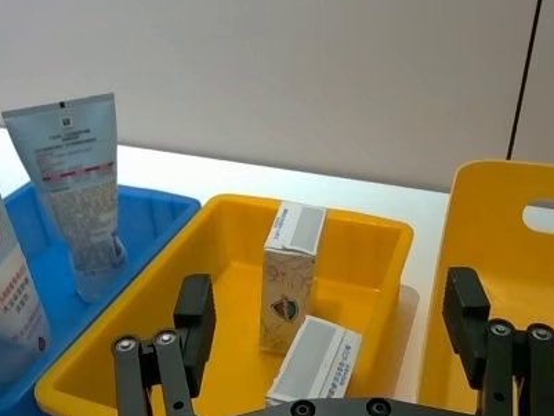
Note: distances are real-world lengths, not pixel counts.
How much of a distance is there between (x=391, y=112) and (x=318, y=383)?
379 mm

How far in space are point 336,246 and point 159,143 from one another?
364 millimetres

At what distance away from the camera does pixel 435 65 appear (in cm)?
52.3

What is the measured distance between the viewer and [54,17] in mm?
686

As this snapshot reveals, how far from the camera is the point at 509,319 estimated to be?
1.368 feet

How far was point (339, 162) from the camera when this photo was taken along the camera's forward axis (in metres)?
0.627

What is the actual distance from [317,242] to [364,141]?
27.2 centimetres

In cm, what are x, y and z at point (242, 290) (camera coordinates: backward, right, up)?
(-46.1, -2.9, -7.0)

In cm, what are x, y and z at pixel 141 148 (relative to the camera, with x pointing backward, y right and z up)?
(-73.2, -17.8, 7.8)

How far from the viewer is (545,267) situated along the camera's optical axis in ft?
1.397

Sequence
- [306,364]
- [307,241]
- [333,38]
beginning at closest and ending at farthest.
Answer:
[306,364] → [307,241] → [333,38]

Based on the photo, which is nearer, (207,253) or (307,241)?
(307,241)

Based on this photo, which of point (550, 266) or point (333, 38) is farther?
point (333, 38)

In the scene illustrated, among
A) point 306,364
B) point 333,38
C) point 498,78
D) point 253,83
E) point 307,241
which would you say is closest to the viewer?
point 306,364

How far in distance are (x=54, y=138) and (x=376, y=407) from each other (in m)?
0.339

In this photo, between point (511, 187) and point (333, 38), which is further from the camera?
point (333, 38)

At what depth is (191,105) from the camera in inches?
26.50

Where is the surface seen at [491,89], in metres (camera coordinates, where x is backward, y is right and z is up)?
(-0.512, 0.206, 0.114)

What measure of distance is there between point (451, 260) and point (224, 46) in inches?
13.78

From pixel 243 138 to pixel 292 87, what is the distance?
99 mm

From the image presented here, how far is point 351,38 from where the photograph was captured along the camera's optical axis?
21.50 inches

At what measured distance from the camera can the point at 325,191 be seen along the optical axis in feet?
1.991

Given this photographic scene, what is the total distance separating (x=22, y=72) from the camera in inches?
29.79
